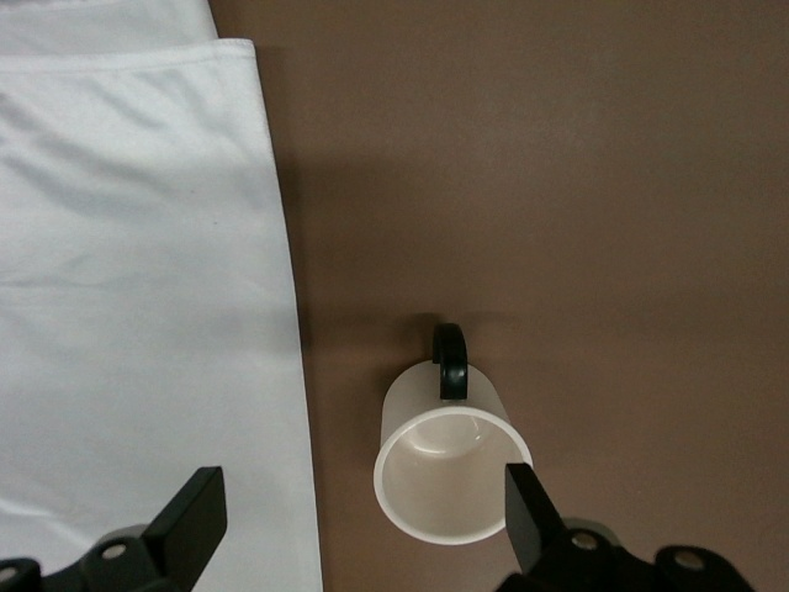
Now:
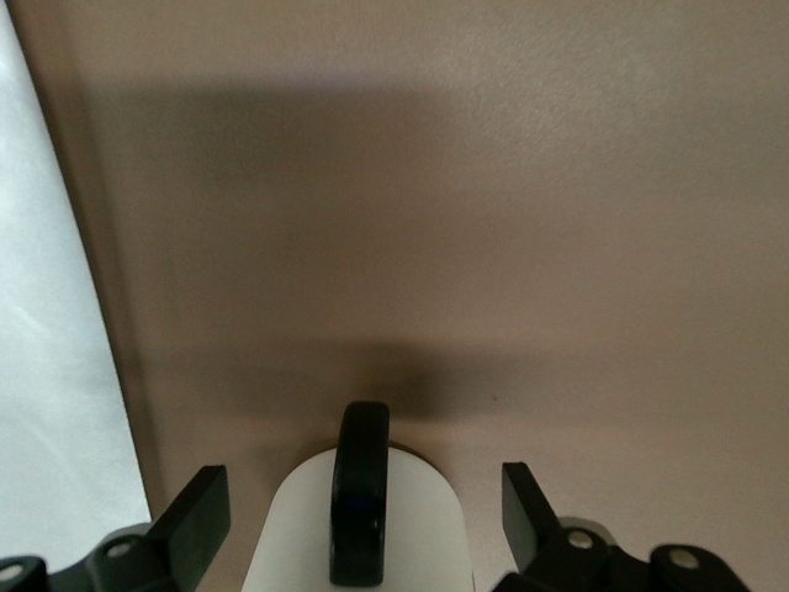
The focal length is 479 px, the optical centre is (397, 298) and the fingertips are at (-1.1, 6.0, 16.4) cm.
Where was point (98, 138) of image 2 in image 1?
[301, 188]
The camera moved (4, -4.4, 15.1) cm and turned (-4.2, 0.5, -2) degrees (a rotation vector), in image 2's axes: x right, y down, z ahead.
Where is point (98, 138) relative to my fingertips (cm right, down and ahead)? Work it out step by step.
Same point in image 1: (301, 188)
Lens distortion: small
Corrected for the turn = (301, 188) rotated by (4.2, -0.5, 2) degrees = (299, 147)
Shift in x = 299 - 98 = 201 px
Pixels from centre = 299 - 397 = -98 px
Depth = (focal length * move right - pixels from centre * move ahead) / shift = (479 * 4 - (-98) * 15.1) / 201 = (1916 - (-1479.8)) / 201 = 3395.8 / 201 = 16.9 cm
Right of the camera: about -10.7 cm
Down from the camera: about -5.7 cm
From the fingertips = (right, down, depth) - fingertips = (-10.7, -5.7, 16.9) - (-1.1, 6.0, 16.4) = (-9.6, -11.7, 0.5) cm
If I closed now, would that point be between the fingertips? no
